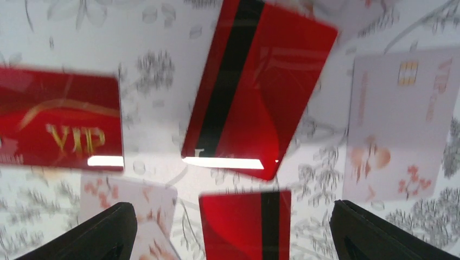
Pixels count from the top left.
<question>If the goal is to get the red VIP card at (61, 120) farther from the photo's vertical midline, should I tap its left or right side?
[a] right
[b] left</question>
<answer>[a] right</answer>
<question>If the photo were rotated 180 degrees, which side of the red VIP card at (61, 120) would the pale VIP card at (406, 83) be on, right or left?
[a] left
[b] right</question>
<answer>[a] left</answer>
